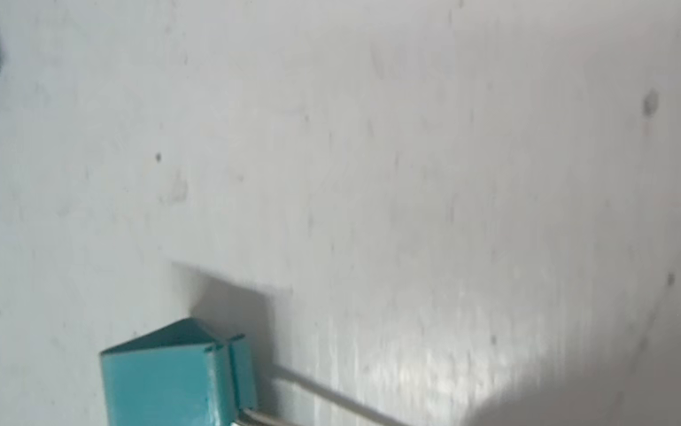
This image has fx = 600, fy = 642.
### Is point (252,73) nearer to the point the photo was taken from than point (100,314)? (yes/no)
Yes

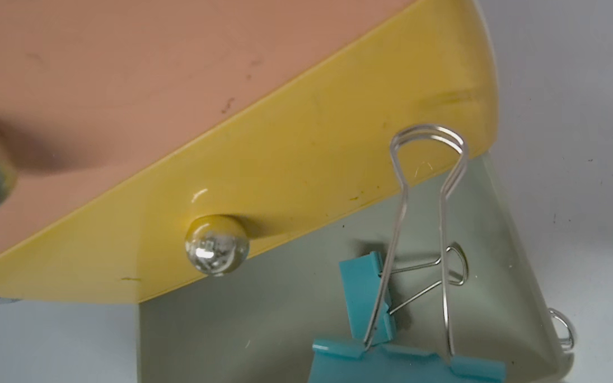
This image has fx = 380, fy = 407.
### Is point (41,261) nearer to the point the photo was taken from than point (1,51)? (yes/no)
No

